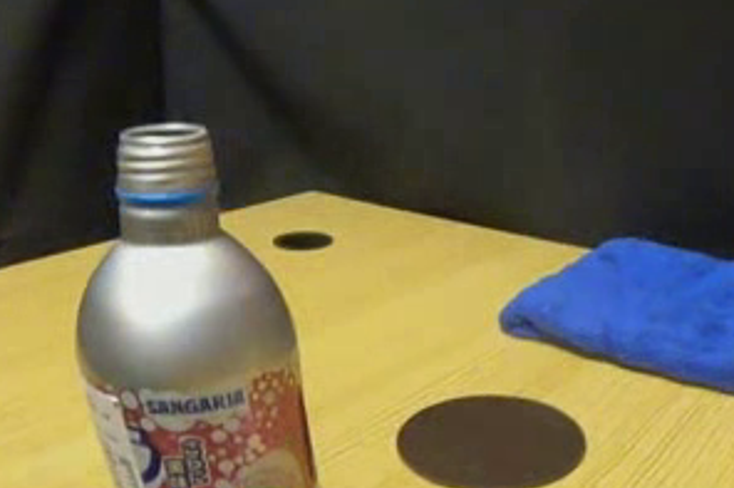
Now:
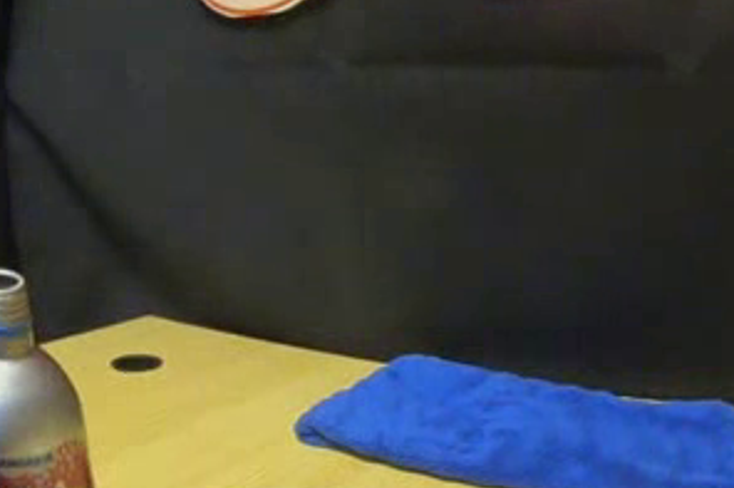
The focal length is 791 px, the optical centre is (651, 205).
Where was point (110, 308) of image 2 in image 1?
[274, 184]
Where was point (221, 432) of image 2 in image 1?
[409, 321]
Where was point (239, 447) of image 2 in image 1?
[432, 339]
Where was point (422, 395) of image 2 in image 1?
[646, 283]
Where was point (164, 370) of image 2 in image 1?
[336, 249]
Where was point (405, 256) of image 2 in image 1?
[629, 132]
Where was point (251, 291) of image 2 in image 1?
[438, 168]
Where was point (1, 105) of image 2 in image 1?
out of view
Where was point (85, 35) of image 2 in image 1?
out of view
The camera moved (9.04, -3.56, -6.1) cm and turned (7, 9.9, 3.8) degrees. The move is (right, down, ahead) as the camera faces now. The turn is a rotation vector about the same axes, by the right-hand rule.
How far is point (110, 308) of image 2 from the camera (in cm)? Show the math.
Same point in image 1: (274, 184)
Lens distortion: too large to triangulate
Depth ≈ 79.0 cm
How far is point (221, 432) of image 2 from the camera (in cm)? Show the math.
Same point in image 1: (409, 321)
Lens distortion: too large to triangulate
Depth ≈ 51.5 cm
